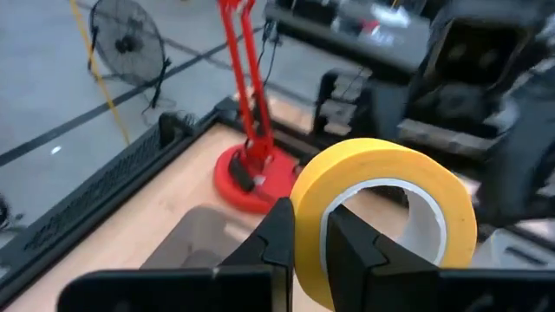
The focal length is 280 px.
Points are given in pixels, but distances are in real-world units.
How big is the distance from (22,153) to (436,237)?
6.253 feet

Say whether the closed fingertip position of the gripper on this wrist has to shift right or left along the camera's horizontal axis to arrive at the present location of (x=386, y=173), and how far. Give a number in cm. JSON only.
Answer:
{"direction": "right", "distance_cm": 2.5}

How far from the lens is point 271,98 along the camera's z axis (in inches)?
27.12

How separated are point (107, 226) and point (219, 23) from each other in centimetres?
337.3

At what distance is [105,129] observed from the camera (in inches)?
65.59

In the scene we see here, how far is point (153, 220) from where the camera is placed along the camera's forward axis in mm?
388

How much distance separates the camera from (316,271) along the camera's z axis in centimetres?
9.6

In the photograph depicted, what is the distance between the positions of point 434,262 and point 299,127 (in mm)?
518

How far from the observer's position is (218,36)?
2.988 m

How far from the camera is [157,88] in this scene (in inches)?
78.23

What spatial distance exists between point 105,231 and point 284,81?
91.61 inches

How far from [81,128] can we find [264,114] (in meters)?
1.677

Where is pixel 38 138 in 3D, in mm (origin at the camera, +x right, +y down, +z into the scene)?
(-1312, -113, 1510)

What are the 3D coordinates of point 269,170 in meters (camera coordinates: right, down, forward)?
(-0.017, 0.019, 0.462)

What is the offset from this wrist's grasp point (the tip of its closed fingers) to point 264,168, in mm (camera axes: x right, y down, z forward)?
(-36, -3, 351)

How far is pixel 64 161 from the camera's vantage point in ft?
4.725

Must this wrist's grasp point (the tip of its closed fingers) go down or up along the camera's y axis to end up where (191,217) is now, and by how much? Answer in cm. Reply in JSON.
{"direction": "down", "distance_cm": 5.0}

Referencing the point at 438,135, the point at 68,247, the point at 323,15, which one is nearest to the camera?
the point at 438,135

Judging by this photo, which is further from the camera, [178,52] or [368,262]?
[178,52]

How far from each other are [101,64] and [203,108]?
87.9 cm

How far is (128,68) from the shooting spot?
192.1 cm

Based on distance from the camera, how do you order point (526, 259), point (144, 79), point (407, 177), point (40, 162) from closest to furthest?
1. point (407, 177)
2. point (526, 259)
3. point (40, 162)
4. point (144, 79)

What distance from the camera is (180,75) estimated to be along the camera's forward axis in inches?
89.73

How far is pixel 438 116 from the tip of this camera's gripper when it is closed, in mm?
132

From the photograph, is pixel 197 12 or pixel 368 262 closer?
pixel 368 262

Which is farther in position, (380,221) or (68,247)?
(380,221)

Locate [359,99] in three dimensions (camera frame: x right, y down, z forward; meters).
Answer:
(0.057, -0.043, 0.202)
